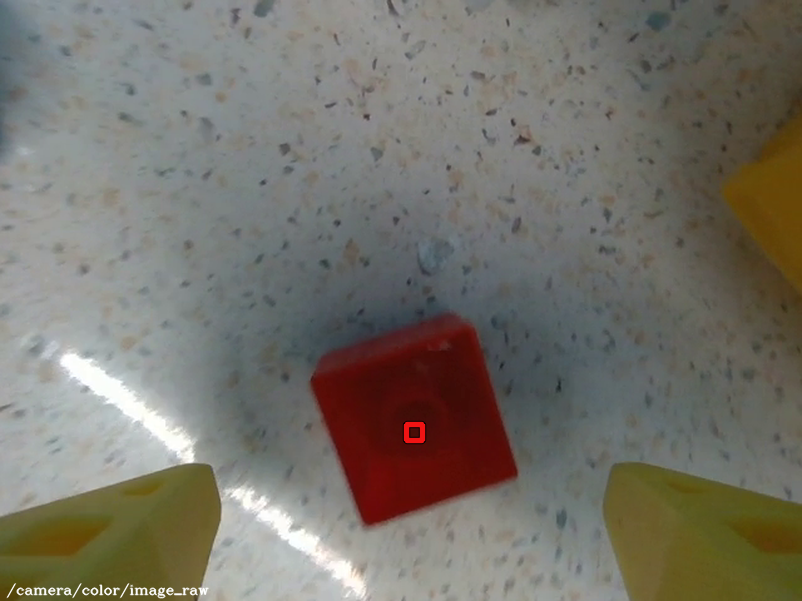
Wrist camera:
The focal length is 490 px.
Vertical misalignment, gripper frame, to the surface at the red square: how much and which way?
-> up 0.4 inches
